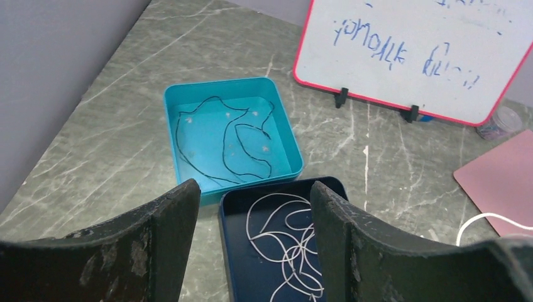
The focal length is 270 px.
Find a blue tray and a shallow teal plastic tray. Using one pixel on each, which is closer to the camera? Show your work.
Blue tray: at (254, 274), depth ≈ 37.7 cm
Shallow teal plastic tray: at (226, 114), depth ≈ 48.2 cm
Comparison: 37.7 < 48.2
Answer: blue tray
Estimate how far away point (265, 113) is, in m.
0.501
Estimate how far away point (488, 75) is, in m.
0.516
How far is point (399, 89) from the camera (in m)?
0.529
